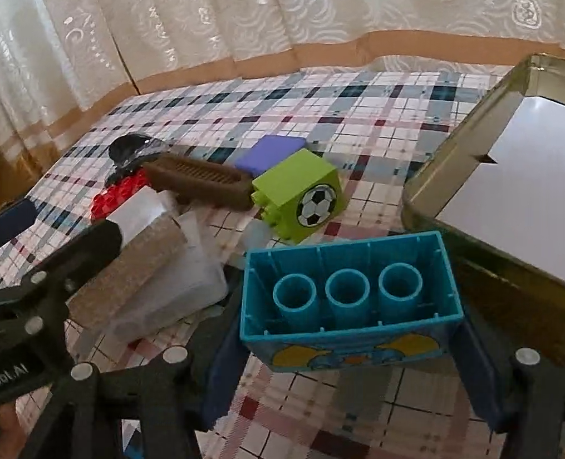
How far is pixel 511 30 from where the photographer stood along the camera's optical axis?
0.22m

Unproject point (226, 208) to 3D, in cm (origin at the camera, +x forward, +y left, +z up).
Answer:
(23.1, 3.9, 1.4)

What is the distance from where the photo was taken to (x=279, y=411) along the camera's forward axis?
0.13 m

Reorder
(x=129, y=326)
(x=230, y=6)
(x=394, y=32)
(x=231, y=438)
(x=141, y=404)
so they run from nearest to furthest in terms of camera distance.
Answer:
(x=141, y=404) → (x=231, y=438) → (x=129, y=326) → (x=394, y=32) → (x=230, y=6)

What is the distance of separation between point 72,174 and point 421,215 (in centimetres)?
43.5

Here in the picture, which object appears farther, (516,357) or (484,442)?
(484,442)

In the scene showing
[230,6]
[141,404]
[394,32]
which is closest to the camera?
[141,404]

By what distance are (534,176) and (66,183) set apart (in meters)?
0.48

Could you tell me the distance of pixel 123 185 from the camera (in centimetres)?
26.6

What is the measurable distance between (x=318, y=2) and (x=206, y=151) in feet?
0.59

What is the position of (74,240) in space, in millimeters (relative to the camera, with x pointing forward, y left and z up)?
(125, 88, -6)

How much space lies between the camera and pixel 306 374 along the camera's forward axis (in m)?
0.14

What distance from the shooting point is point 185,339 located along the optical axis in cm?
17.3

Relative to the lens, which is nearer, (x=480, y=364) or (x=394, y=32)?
(x=480, y=364)

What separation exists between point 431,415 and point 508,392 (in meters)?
0.06

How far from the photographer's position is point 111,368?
0.17 m

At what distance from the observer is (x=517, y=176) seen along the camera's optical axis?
0.16 meters

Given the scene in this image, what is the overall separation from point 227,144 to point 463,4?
0.840ft

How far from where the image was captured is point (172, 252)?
170 millimetres

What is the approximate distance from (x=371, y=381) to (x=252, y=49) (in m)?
0.37

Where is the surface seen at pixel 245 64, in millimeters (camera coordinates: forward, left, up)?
(391, 53, 203)

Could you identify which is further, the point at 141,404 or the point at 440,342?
the point at 440,342

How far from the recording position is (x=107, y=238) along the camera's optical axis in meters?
0.14
